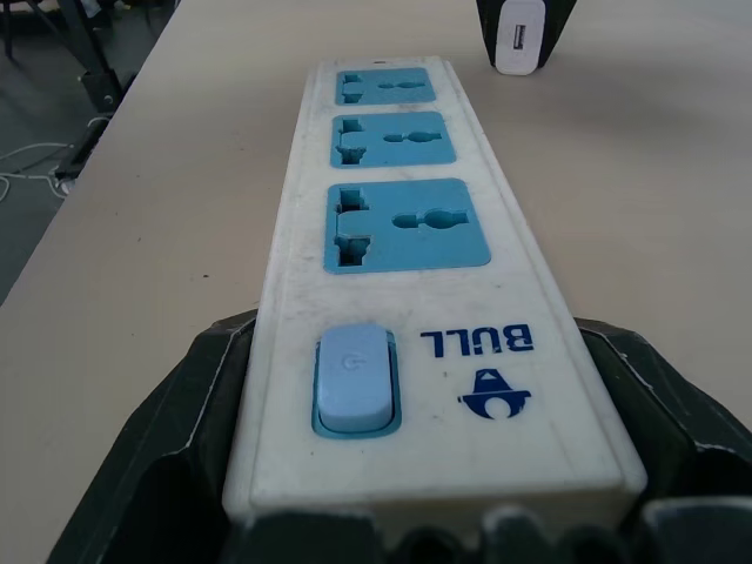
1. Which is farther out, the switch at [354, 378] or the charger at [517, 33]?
charger
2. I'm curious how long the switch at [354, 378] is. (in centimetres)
1.6
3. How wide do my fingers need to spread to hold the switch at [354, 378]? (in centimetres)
1.0
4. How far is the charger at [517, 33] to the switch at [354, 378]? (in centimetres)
22.8
